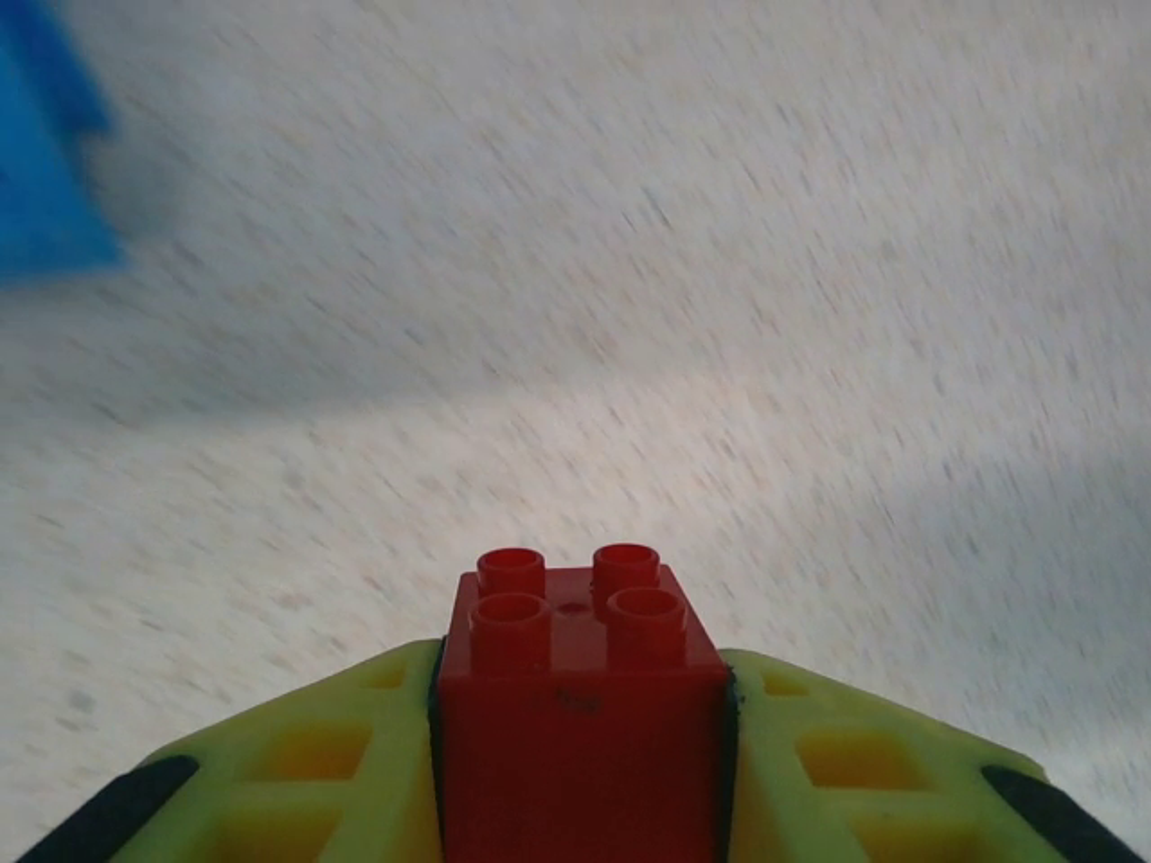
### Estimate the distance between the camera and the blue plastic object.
0.207m

